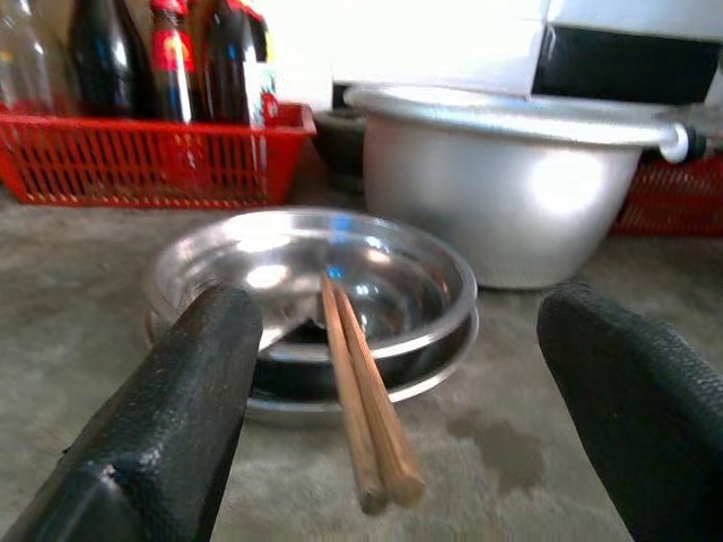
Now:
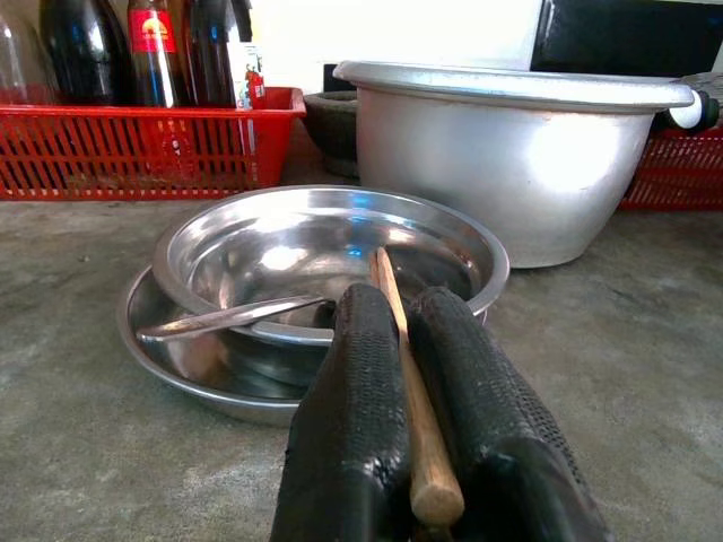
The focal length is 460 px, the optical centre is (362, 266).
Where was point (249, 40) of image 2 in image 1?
[264, 60]
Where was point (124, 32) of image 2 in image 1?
[147, 50]
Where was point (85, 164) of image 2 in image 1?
[104, 173]
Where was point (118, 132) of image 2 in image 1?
[136, 144]
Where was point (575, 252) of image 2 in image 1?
[564, 274]
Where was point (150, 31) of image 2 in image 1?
[172, 50]
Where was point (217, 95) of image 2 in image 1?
[232, 112]
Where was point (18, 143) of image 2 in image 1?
[43, 152]
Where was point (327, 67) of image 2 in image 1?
[336, 86]
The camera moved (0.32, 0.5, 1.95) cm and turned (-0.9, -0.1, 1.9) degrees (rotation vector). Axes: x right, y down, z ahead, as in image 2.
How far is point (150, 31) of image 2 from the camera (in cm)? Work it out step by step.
Same point in image 1: (172, 50)
Lens distortion: small
Without the rotation = (172, 50) rotated by (0.9, 0.1, -1.9) degrees = (164, 48)
Disparity in y = 48 - 31 = 17 px
Pixels from centre = 48 - 266 = -218 px
Depth = (focal length × move down - pixels from centre × move ahead) / disparity = (460 × 0.5 - (-218) × 1.95) / 17 = (230 - (-425.1)) / 17 = 655.1 / 17 = 38.5 cm
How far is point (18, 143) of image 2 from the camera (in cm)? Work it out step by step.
Same point in image 1: (43, 152)
Lens distortion: small
Without the rotation = (43, 152) rotated by (0.9, 0.1, -1.9) degrees = (39, 155)
Disparity in x = 39 - 18 = 21 px
Pixels from centre = 39 - 362 = -323 px
Depth = (focal length × move right - pixels from centre × move ahead) / disparity = (460 × 0.32 - (-323) × 1.95) / 21 = (147.2 - (-629.85)) / 21 = 777.05 / 21 = 37.0 cm
